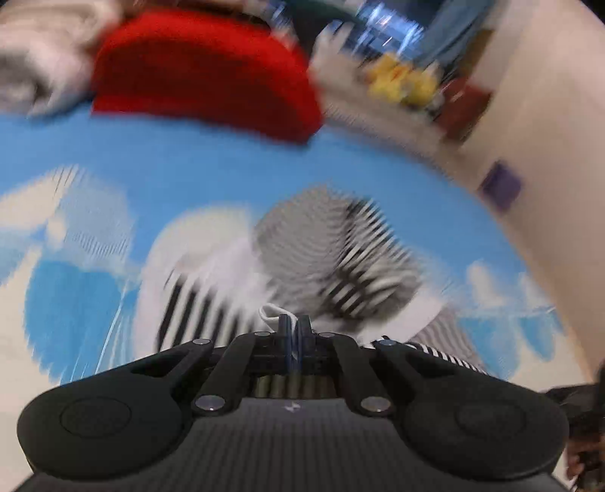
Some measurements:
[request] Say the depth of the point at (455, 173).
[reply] Depth: 122.9 centimeters.
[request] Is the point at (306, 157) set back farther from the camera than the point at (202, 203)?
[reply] yes
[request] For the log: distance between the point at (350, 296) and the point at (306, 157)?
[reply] About 48.2 centimeters apart.
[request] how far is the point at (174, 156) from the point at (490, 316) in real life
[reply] About 74.9 centimeters, straight-line.
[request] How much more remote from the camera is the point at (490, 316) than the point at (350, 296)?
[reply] I'd say 19.2 centimeters.
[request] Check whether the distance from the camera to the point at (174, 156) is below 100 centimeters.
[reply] yes
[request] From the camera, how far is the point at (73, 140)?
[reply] I'd estimate 41.4 centimeters.
